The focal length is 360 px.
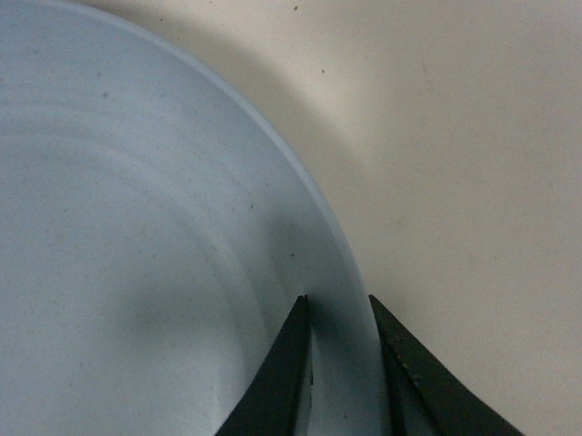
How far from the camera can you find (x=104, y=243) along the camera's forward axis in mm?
106

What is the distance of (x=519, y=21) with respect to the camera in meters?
0.116

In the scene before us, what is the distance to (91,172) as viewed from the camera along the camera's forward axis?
0.356ft

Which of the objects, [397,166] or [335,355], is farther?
[397,166]

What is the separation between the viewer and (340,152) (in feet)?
0.373

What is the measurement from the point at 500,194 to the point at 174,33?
115 mm

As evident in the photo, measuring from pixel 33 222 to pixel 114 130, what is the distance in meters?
0.037

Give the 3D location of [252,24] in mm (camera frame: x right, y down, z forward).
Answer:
(-13, -65, 117)

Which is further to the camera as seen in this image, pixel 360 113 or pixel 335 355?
pixel 360 113

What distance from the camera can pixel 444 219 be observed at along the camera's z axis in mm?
112

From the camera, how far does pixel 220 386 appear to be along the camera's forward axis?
10.2 centimetres

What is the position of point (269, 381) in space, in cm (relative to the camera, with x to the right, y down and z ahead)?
(-0.4, 3.0, 6.8)

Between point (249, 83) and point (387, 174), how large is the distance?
52 mm

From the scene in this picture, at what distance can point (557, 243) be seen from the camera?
0.110 meters

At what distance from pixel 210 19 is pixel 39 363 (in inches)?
4.60

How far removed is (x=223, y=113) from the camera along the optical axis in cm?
9.8

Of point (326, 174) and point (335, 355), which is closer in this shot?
point (335, 355)

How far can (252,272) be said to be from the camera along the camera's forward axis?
104 millimetres

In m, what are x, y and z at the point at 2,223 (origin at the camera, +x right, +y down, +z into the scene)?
(-0.086, 0.000, 0.107)

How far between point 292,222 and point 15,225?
3.26 inches

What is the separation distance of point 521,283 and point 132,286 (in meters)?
0.117
